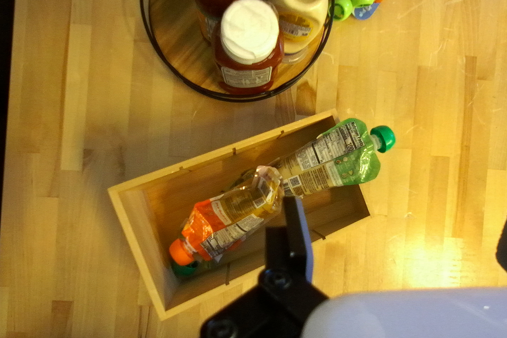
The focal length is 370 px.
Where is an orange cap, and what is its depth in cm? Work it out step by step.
Pixel: (182, 256)
Endpoints: (172, 242), (187, 264)
Apparent span = sqrt((187 - 172)^2 + (264 - 242)^2) = 27 px
Physical span: about 3.1 cm
Distance from the camera = focal length * physical span / apparent span = 370 * 3.1 / 27 = 42.5 cm
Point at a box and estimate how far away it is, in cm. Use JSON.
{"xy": [154, 199], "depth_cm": 48.5}
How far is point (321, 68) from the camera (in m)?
0.509
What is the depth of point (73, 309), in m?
0.494
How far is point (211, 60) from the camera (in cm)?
48.1
